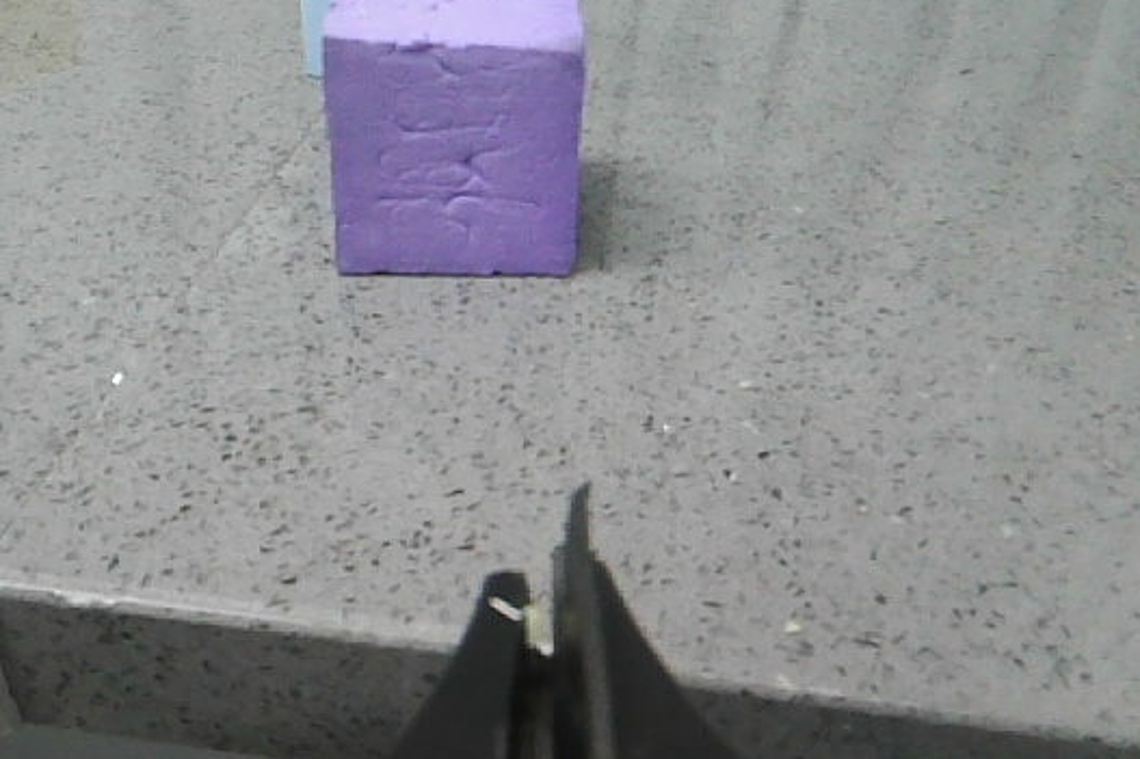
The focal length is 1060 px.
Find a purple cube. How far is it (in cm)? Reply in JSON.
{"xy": [453, 59], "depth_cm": 23.4}
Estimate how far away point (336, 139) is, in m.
0.243
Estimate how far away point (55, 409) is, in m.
0.219
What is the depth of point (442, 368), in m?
0.234
